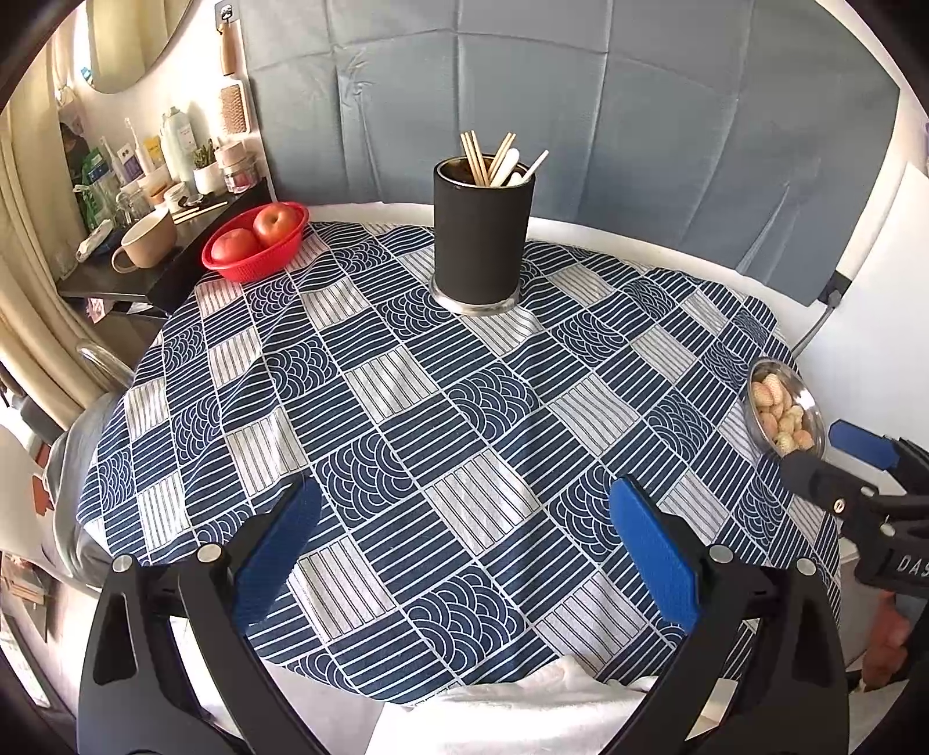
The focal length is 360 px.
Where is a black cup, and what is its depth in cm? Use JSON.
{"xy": [482, 223], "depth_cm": 32.4}
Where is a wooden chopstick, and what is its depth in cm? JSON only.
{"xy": [511, 137], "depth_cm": 34.2}
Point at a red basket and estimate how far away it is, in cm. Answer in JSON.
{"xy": [269, 261], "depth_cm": 43.3}
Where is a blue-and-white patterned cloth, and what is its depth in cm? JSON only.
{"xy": [465, 449], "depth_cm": 32.9}
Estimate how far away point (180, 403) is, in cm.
33.8
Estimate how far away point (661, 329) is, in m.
0.431
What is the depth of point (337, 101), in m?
0.425
